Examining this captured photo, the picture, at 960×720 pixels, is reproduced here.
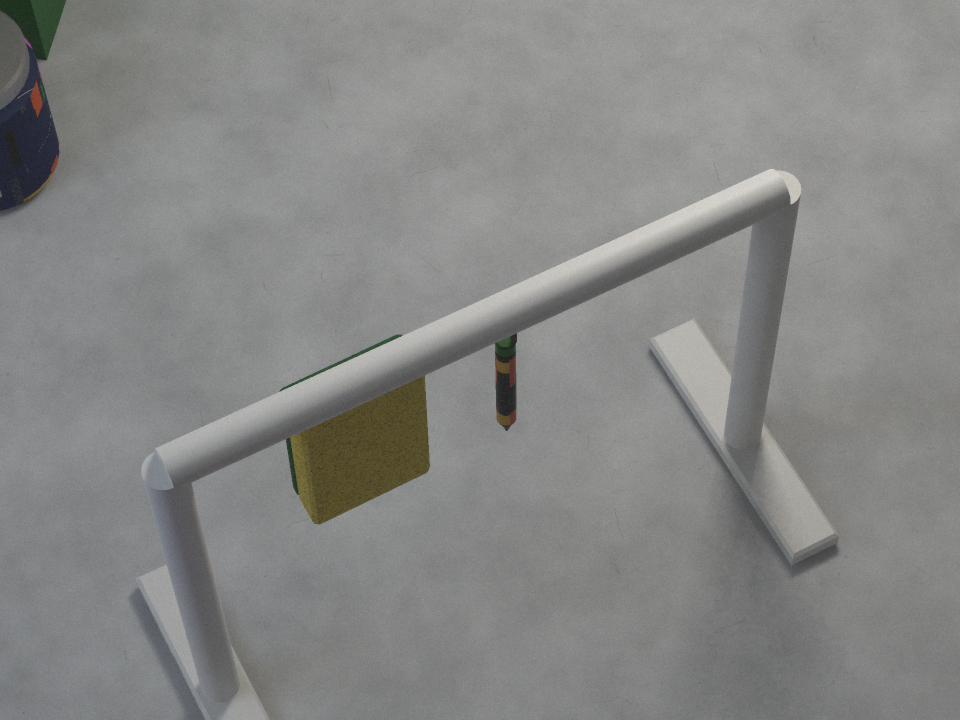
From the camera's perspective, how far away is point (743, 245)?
60.48 inches

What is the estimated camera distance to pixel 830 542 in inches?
56.23

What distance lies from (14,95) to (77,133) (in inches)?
4.16

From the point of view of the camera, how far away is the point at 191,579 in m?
1.249

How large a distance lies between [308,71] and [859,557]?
46.4 cm

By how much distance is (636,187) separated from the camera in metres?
1.558

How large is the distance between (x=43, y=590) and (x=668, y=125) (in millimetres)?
474

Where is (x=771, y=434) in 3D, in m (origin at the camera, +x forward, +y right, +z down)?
(1.460, 0.165, 0.042)

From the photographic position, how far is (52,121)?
1.551m

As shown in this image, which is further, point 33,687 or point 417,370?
point 33,687

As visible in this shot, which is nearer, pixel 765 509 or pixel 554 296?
pixel 554 296

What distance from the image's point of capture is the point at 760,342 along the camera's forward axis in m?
1.350

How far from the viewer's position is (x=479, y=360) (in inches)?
59.02

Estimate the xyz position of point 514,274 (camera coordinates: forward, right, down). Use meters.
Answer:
(1.528, 0.020, -0.051)

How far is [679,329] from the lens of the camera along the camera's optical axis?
4.900 feet

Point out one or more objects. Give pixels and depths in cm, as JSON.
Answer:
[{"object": "sponge", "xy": [361, 449], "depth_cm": 124.6}]

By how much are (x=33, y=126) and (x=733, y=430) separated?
1.465 feet

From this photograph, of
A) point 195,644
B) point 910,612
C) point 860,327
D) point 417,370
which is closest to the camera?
point 417,370
